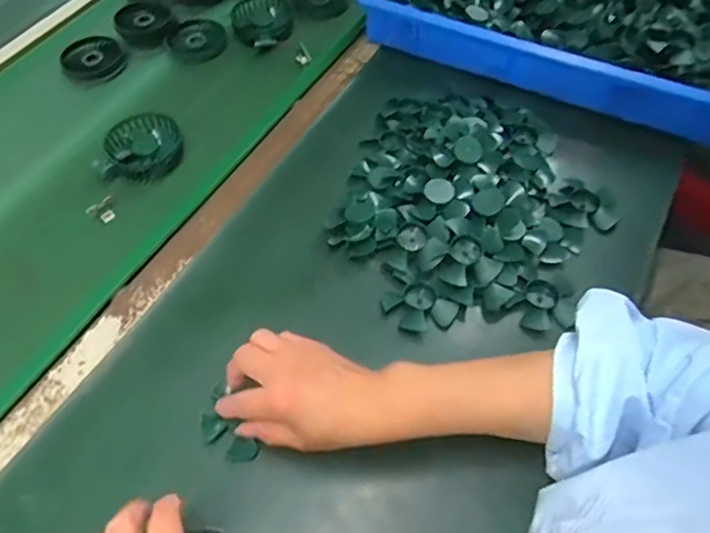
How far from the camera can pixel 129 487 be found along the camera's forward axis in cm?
47.2

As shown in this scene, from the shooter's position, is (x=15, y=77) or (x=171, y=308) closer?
(x=171, y=308)

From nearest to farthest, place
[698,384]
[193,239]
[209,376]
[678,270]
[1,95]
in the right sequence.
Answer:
[698,384], [209,376], [193,239], [1,95], [678,270]

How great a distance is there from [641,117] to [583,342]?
366 mm

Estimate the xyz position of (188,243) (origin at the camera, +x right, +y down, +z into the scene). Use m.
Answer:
(-0.179, -0.025, 0.607)

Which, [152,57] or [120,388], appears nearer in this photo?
[120,388]

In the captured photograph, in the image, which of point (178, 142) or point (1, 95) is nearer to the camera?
point (178, 142)

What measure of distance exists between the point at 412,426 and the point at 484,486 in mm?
79

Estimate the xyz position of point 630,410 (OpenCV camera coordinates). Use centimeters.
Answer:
(18.5, 9.6, 40.9)

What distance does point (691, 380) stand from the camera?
380mm

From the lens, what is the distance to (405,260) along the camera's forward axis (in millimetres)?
584

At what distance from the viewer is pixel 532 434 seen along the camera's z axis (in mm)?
471

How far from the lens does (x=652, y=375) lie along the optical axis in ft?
1.37

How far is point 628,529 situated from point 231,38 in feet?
2.41

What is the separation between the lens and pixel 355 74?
75.7cm

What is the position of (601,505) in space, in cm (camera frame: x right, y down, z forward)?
(14.2, 13.8, 35.4)

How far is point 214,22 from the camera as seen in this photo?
812mm

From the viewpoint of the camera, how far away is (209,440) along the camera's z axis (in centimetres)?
49.7

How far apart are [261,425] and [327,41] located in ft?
1.74

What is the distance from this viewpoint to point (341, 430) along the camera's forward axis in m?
0.44

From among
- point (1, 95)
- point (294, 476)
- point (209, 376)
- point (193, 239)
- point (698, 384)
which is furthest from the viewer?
point (1, 95)

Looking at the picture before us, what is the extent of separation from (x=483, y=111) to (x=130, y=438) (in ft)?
1.72

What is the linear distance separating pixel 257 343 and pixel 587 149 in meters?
0.47
